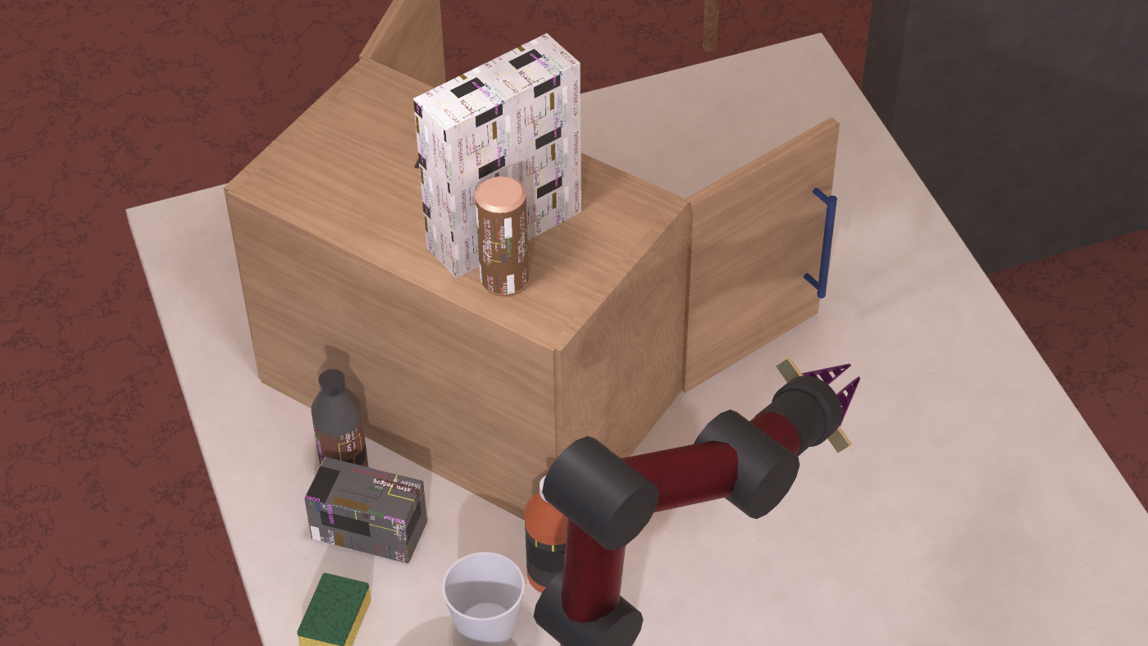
1.5 meters: is the bottle located at (338, 420) farther than that from the camera? Answer yes or no.

Yes

From the sponge located at (334, 611), how far is the bottle located at (338, 420) (m)? Tell me briefly.

The distance is about 0.22 meters.

Which has the larger depth value, the sponge located at (334, 611) or point (347, 57)? Tell me briefly.

I'd go with point (347, 57).

